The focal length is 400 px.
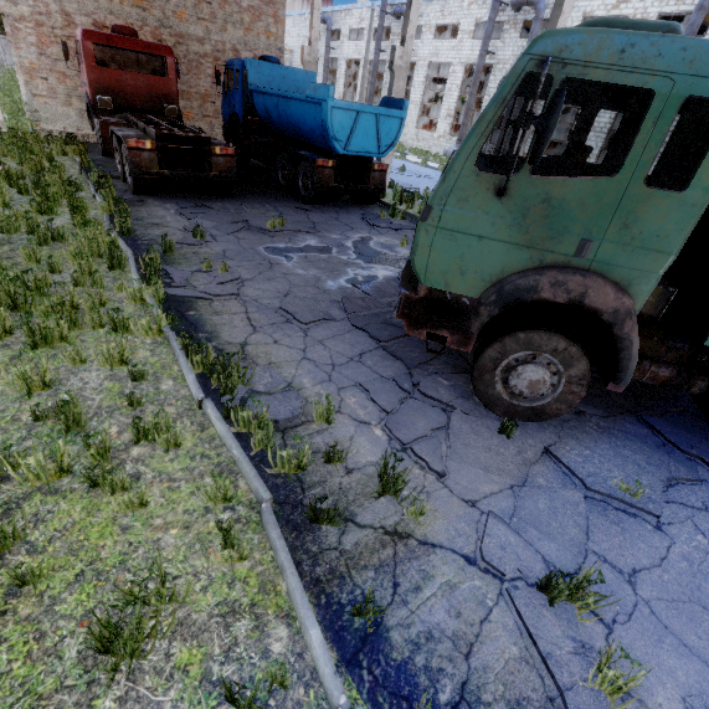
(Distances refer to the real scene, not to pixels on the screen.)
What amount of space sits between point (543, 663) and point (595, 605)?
1.80 feet

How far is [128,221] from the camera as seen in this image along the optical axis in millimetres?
8432

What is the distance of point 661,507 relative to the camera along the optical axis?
3908 mm

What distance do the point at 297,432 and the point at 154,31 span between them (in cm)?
2016

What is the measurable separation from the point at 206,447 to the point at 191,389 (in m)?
0.85

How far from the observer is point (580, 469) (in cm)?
422

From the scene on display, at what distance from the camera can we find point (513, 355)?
4.52m

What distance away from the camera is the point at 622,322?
3907mm

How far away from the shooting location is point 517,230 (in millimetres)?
3839

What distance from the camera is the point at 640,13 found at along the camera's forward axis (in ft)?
77.2

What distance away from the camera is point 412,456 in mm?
4144

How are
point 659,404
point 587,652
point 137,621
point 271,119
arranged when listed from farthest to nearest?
point 271,119
point 659,404
point 587,652
point 137,621

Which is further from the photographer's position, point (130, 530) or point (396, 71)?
point (396, 71)

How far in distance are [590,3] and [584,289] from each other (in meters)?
32.5

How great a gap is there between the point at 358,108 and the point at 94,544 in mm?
12216

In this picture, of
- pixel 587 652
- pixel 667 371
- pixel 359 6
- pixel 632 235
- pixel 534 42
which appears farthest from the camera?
pixel 359 6

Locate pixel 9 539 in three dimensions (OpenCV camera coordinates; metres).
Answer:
(-2.44, 1.31, 2.73)

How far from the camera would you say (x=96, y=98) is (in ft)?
44.8

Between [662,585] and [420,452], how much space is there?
2.26m

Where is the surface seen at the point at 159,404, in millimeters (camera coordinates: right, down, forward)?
(-2099, 541, 4238)

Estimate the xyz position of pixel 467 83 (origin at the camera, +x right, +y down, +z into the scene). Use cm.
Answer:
(1460, -3489, 5277)

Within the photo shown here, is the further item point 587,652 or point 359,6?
point 359,6

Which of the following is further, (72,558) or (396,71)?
(396,71)
